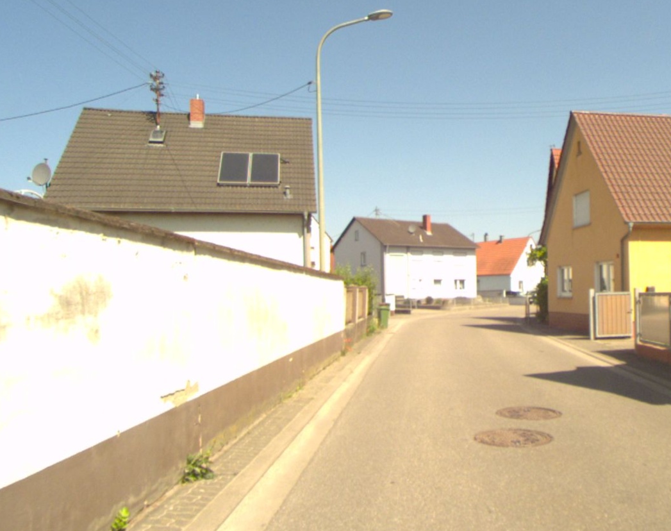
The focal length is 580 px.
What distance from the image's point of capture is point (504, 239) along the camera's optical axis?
75.7 metres

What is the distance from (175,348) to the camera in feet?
15.6

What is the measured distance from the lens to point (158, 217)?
22.4m

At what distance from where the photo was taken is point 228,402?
19.4 ft

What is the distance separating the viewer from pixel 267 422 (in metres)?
7.28

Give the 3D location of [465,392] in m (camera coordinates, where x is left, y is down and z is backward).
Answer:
(-2.28, 2.16, -9.54)

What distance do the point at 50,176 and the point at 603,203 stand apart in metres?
19.3

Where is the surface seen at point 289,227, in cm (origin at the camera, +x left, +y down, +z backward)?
(143, -140, -2263)

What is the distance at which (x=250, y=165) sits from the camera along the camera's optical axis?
79.1ft

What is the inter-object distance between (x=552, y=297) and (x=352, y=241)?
4002 centimetres

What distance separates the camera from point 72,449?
3.42m

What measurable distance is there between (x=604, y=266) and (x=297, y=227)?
11.3 m

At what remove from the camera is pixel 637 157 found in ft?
62.3

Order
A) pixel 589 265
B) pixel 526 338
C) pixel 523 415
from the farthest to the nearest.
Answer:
pixel 526 338 → pixel 589 265 → pixel 523 415

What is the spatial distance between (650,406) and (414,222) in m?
55.2

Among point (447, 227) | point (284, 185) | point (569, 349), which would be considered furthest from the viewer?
point (447, 227)

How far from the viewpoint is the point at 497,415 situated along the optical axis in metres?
7.63

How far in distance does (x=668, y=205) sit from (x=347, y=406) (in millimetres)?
14174

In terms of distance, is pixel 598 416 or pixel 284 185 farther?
pixel 284 185

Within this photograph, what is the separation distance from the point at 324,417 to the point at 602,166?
15234 mm

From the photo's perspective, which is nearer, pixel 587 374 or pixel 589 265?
pixel 587 374

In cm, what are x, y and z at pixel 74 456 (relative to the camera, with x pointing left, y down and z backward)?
(137, 105, -342)

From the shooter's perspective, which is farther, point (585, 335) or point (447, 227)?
point (447, 227)
